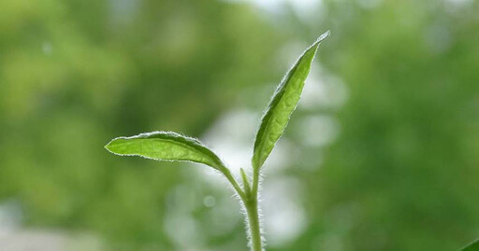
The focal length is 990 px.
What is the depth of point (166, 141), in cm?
16.6
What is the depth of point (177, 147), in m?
0.167
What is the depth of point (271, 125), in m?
0.167
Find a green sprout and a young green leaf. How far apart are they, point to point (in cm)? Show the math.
Green sprout: pixel (208, 158), depth: about 16.7 cm
Young green leaf: pixel (283, 104), depth: about 16.7 cm
Offset across the image: about 1.6 cm
Depth offset = 16.7 - 16.7 = 0.0 cm
Straight-line distance = sqrt(offset across the image^2 + depth offset^2) = sqrt(1.6^2 + 0.0^2) = 1.6 cm
